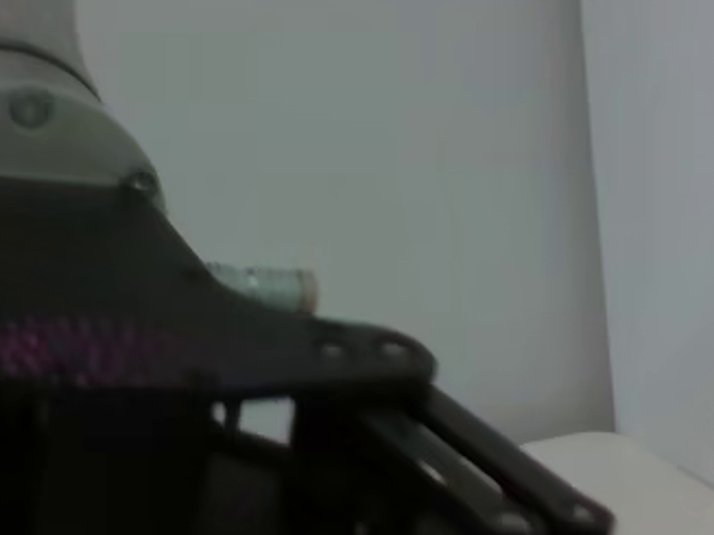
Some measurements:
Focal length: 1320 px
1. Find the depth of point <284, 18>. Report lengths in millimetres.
About 727 mm from the camera.
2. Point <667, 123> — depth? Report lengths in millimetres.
Approximately 727 mm.
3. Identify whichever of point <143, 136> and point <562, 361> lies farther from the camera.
Point <562, 361>, I'd say.
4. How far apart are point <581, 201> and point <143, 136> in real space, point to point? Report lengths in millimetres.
Somewhere around 274 mm.
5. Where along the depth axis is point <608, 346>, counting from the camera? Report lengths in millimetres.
Looks like 845 mm.
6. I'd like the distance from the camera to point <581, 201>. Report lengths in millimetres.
That's 816 mm.
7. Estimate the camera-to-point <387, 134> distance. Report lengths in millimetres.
763 mm.
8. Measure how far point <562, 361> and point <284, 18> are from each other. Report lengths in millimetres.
Roughly 279 mm.
